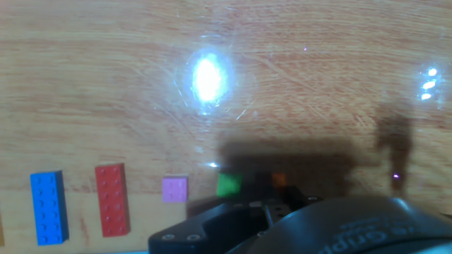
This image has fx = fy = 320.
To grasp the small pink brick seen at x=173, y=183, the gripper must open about 0.016 m.
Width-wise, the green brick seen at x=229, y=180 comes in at 0.016 m.
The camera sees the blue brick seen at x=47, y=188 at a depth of 0.210 m.
